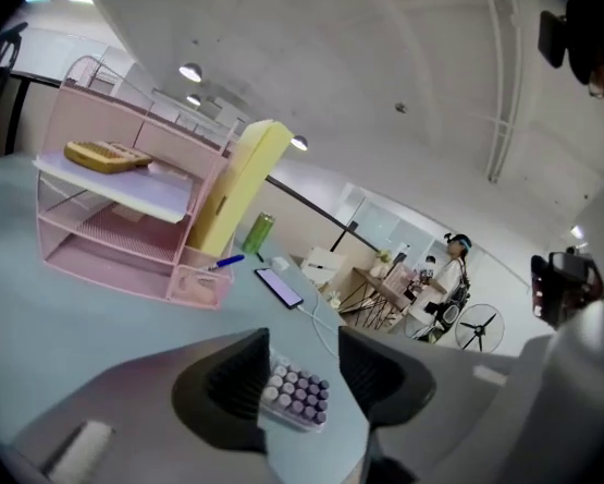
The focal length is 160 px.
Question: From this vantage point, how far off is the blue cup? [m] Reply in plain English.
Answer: The camera can't see the blue cup from here.

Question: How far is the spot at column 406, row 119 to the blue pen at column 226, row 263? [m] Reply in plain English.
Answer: Measured in 3D, the distance from the spot at column 406, row 119 to the blue pen at column 226, row 263 is 4.01 m.

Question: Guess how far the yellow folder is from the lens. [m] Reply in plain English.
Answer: The yellow folder is at a depth of 0.24 m.

